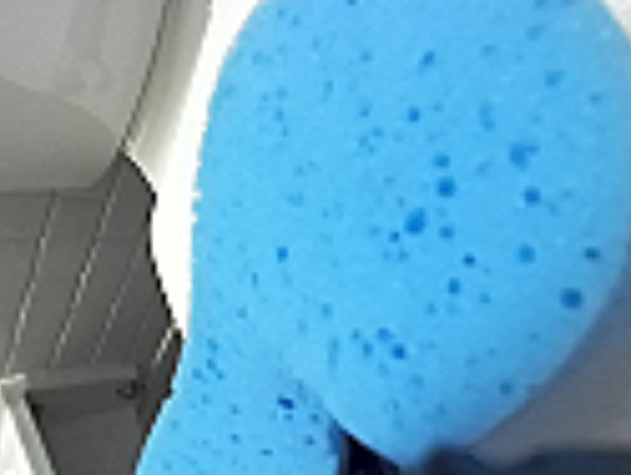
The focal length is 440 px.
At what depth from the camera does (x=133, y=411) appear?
1.020 meters

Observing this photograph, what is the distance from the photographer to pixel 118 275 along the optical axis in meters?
0.781

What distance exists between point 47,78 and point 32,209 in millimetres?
319

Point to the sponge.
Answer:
(426, 229)

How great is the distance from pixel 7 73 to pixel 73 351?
0.635 meters

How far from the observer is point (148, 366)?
100.1 centimetres

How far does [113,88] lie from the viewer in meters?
0.394

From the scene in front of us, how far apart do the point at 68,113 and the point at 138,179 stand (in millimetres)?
309

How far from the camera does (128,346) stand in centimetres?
91.7

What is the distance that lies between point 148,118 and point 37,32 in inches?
4.30

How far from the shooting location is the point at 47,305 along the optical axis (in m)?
0.728

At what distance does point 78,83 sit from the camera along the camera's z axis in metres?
0.375

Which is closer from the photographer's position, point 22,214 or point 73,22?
point 73,22

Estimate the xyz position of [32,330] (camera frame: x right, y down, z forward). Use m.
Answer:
(-0.484, 0.160, 0.739)

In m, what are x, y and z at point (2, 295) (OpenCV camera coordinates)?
(-0.480, 0.089, 0.662)

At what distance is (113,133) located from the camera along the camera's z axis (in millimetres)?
421

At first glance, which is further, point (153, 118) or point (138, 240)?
point (138, 240)

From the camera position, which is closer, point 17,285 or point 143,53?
point 143,53
